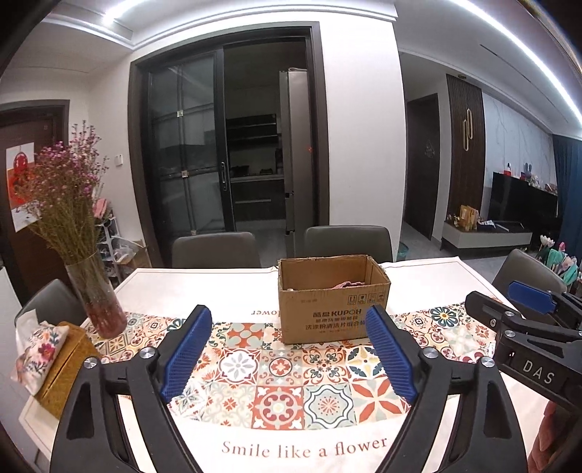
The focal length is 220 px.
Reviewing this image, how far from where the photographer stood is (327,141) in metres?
1.378

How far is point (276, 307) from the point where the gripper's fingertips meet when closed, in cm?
50.4

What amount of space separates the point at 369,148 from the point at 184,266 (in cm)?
136.3

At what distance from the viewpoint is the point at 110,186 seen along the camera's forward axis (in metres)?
1.470

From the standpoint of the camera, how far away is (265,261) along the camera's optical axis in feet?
8.146

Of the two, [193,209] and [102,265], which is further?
[193,209]

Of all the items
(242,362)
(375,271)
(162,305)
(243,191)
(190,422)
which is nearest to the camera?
(190,422)

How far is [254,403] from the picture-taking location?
13.47 inches

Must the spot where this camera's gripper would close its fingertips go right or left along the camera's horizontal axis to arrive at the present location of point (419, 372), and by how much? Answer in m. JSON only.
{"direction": "right", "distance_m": 0.054}

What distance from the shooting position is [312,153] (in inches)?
61.03

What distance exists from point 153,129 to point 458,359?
2.216 metres

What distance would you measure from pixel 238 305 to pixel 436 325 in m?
0.562

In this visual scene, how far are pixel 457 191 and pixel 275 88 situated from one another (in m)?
3.046

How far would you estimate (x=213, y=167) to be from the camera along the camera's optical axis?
156.0 cm

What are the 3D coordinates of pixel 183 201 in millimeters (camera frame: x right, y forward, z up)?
(-859, 1670, 382)

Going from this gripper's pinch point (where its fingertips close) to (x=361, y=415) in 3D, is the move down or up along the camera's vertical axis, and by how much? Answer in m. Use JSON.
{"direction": "down", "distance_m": 0.264}

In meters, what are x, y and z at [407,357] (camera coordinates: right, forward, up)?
(0.050, 0.077, -0.046)

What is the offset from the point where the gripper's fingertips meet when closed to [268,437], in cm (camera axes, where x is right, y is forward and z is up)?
(-3.3, 14.4, -28.4)

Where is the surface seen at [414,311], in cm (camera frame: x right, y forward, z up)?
(35.6, 54.0, -18.0)

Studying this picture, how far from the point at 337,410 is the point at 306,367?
0.395ft

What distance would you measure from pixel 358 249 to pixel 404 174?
3.216 feet

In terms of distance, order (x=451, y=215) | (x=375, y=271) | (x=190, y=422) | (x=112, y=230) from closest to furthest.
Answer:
(x=190, y=422) → (x=375, y=271) → (x=112, y=230) → (x=451, y=215)

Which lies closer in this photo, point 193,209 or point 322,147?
point 322,147

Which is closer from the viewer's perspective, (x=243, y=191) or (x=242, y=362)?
(x=242, y=362)

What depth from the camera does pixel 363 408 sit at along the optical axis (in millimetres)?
312

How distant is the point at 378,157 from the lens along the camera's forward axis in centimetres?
140.3

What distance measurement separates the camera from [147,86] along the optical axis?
4.005 feet
